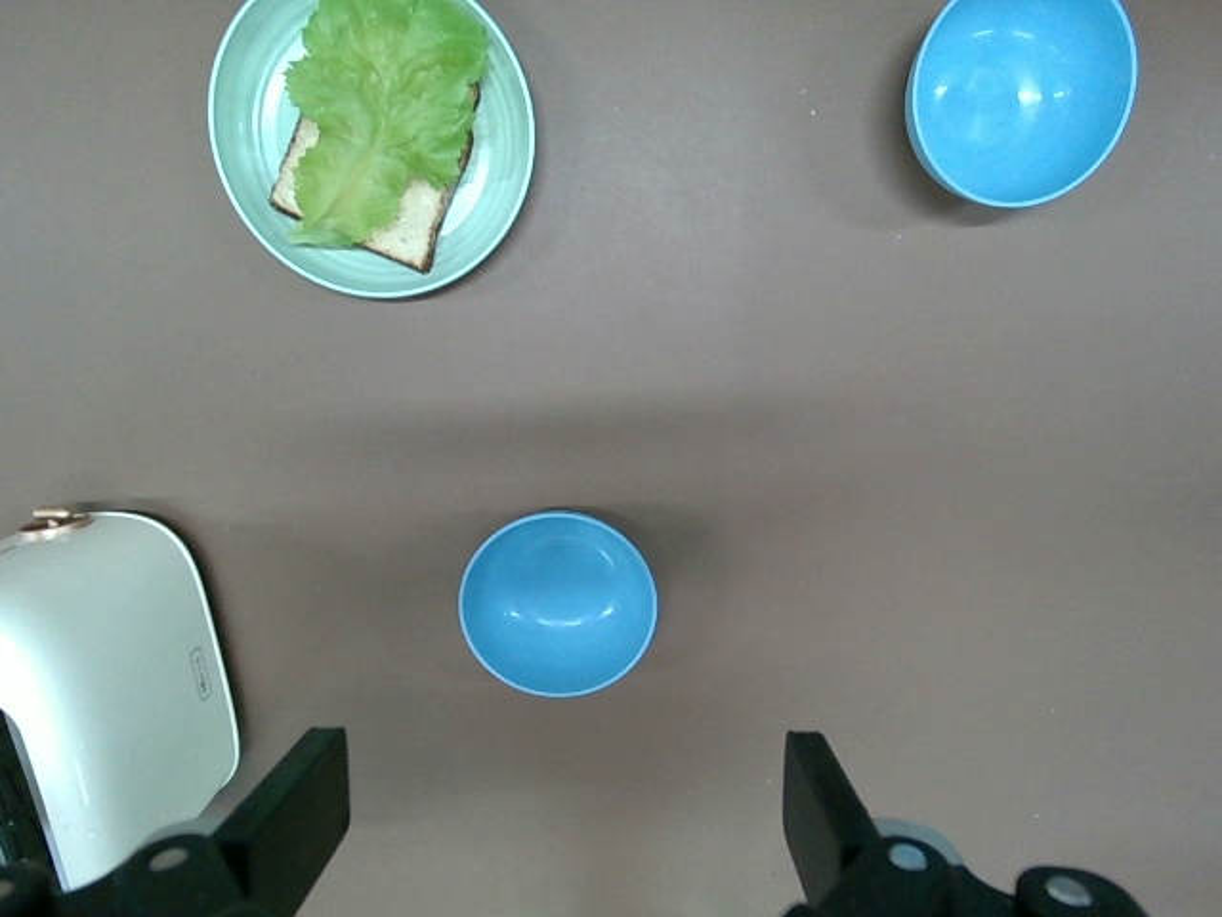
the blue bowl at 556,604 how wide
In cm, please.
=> 13.7
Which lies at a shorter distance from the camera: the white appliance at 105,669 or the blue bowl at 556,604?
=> white appliance
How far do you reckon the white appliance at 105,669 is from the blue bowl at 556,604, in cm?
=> 28.3
